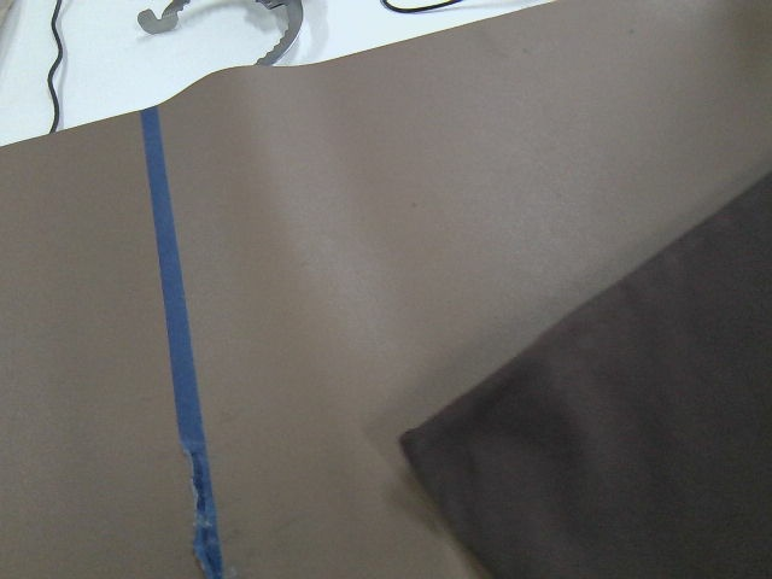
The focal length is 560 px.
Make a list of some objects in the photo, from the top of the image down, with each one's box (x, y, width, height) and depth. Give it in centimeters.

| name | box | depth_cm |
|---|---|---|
| gray metal clamp | [138, 0, 166, 65] | 50.5 |
| blue tape strip | [141, 107, 82, 472] | 21.0 |
| dark gray cloth | [402, 176, 370, 403] | 21.9 |

